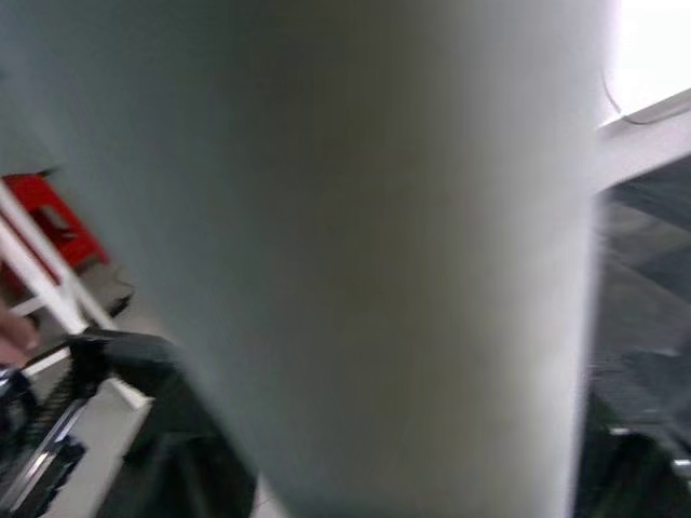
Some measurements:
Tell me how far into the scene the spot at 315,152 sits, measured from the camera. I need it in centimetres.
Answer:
4.1
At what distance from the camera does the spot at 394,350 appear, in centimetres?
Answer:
4.9
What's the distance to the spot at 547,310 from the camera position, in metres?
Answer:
0.051
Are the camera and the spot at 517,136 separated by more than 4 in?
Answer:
no
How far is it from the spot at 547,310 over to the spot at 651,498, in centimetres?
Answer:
3.4
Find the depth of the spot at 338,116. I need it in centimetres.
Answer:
4.0
